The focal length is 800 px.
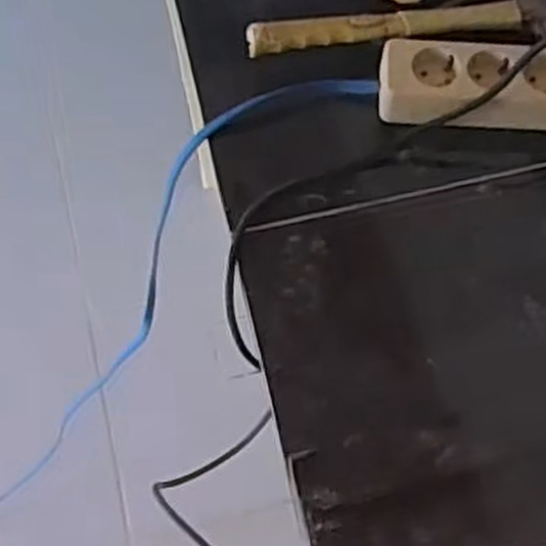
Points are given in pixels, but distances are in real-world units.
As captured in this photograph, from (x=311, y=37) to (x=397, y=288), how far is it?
0.221m

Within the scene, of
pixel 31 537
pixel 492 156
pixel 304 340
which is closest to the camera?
pixel 304 340

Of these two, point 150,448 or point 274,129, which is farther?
point 150,448

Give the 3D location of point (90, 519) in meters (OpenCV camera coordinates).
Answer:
(-0.300, 0.407, 1.334)

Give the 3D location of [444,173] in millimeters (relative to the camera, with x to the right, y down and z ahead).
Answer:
(140, -82, 647)

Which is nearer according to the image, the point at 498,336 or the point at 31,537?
the point at 498,336

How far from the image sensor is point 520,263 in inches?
24.15

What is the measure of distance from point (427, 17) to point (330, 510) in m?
0.441

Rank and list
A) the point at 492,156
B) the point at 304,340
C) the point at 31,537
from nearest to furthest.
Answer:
1. the point at 304,340
2. the point at 492,156
3. the point at 31,537

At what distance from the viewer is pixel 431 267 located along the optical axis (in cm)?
61.9

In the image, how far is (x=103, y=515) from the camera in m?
1.339

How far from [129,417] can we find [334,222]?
857mm

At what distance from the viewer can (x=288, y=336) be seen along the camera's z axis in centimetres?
58.2

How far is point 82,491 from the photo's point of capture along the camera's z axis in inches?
52.87

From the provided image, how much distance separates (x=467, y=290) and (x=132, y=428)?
896 millimetres

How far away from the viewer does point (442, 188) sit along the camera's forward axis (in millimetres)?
641

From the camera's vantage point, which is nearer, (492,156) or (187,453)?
(492,156)

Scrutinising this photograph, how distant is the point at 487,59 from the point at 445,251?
0.533ft

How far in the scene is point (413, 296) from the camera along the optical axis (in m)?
0.615

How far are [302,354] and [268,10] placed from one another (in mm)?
371

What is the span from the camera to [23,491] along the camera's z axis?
1.328 meters

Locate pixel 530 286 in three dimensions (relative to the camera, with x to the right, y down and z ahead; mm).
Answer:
(198, 11, 606)

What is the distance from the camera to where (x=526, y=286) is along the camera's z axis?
0.605 meters
